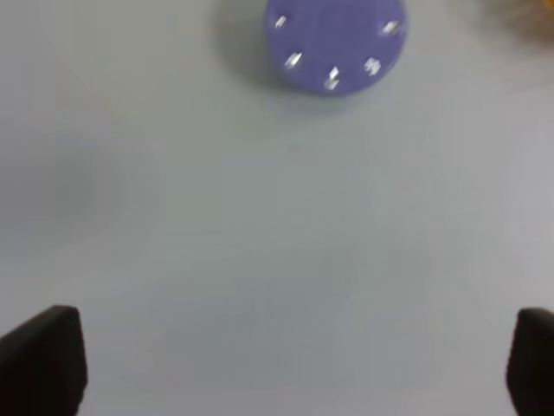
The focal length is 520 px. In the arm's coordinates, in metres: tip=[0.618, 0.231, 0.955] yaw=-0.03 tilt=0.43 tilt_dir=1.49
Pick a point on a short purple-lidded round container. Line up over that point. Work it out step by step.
Short purple-lidded round container: pixel (334, 39)
Where the gripper would land: (279, 267)
Offset right in the picture ≈ 0.032 m
Offset up in the picture ≈ 0.131 m
Picture right, in the arm's axes = (cos(yaw), sin(yaw)) = (cos(-0.03), sin(-0.03)) = (1.000, -0.030)
Picture up, in the arm's axes = (-sin(yaw), cos(yaw)) = (0.030, 1.000)
Move = offset right × picture right + offset up × picture up = 0.032 × (1.000, -0.030) + 0.131 × (0.030, 1.000) = (0.036, 0.130) m
Goal = tip + move = (0.618, 0.231) + (0.036, 0.130) = (0.654, 0.361) m
Distance to move = √(0.036² + 0.130²) = 0.135 m
Already lined up (within 0.02 m)? 0.135 ≥ 0.02, so no
